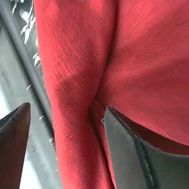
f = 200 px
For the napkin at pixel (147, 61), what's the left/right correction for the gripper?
5.8 centimeters right

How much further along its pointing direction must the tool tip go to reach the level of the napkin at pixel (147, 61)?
~2.1 centimeters

